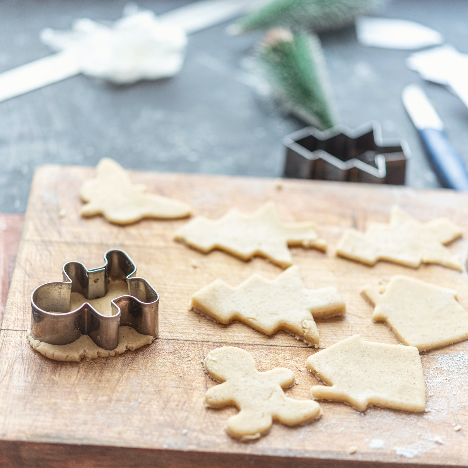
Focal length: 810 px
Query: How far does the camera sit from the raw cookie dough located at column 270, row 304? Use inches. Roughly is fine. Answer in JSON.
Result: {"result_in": 16}
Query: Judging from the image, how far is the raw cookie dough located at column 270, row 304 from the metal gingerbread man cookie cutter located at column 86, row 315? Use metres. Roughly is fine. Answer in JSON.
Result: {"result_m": 0.09}
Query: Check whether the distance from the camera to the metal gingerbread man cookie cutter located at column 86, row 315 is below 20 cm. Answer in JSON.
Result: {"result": false}
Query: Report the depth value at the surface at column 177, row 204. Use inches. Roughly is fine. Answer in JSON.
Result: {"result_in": 18}
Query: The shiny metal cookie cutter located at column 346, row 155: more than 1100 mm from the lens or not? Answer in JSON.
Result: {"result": false}
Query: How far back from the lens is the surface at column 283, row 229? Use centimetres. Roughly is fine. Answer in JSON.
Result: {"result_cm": 46}
